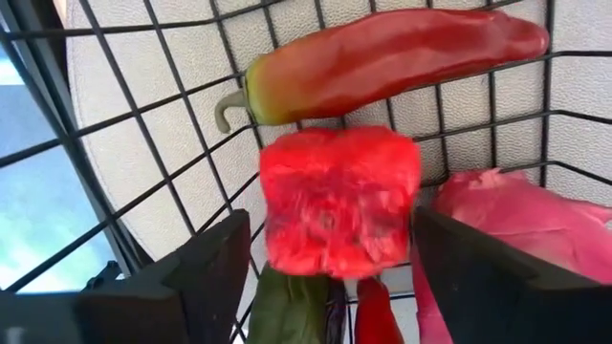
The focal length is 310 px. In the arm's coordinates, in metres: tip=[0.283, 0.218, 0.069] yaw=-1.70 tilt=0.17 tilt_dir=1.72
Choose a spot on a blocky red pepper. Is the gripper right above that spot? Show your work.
Blocky red pepper: pixel (340, 200)
Spot straight below the gripper: (334, 225)
Offset right in the picture ~ 0.002 m
Offset up in the picture ~ 0.008 m
Picture right, in the arm's axes = (cos(yaw), sin(yaw)) = (cos(-1.70), sin(-1.70)) = (-0.129, -0.992)
Picture up, in the arm's axes = (-sin(yaw), cos(yaw)) = (0.992, -0.129)
Move = offset right * picture right + offset up * picture up = 0.002 * (-0.129, -0.992) + 0.008 * (0.992, -0.129) = (0.008, -0.003) m
New position = tip + move = (0.283, 0.218) + (0.008, -0.003) = (0.291, 0.215) m
Distance to move = sqrt(0.008**2 + (-0.003)**2) = 0.009 m
Lined up (within 0.02 m)? 0.009 < 0.02, so yes
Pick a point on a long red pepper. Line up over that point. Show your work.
Long red pepper: pixel (383, 57)
Spot straight below the gripper: (334, 225)
Offset right in the picture ~ 0.014 m
Offset up in the picture ~ 0.053 m
Picture right, in the arm's axes = (cos(yaw), sin(yaw)) = (cos(-1.70), sin(-1.70)) = (-0.129, -0.992)
Picture up, in the arm's axes = (-sin(yaw), cos(yaw)) = (0.992, -0.129)
Move = offset right * picture right + offset up * picture up = 0.014 * (-0.129, -0.992) + 0.053 * (0.992, -0.129) = (0.051, -0.021) m
New position = tip + move = (0.283, 0.218) + (0.051, -0.021) = (0.334, 0.197) m
Distance to move = sqrt(0.051**2 + (-0.021)**2) = 0.055 m
Already lined up (within 0.02 m)? 0.055 >= 0.02, so no
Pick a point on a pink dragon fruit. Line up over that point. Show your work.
Pink dragon fruit: pixel (526, 220)
Spot straight below the gripper: (334, 225)
Offset right in the picture ~ 0.073 m
Offset up in the picture ~ -0.003 m
Picture right, in the arm's axes = (cos(yaw), sin(yaw)) = (cos(-1.70), sin(-1.70)) = (-0.129, -0.992)
Picture up, in the arm's axes = (-sin(yaw), cos(yaw)) = (0.992, -0.129)
Move = offset right * picture right + offset up * picture up = 0.073 * (-0.129, -0.992) + (-0.003) * (0.992, -0.129) = (-0.012, -0.072) m
New position = tip + move = (0.283, 0.218) + (-0.012, -0.072) = (0.271, 0.146) m
Distance to move = sqrt((-0.012)**2 + (-0.072)**2) = 0.073 m
Already lined up (within 0.02 m)? 0.073 >= 0.02, so no
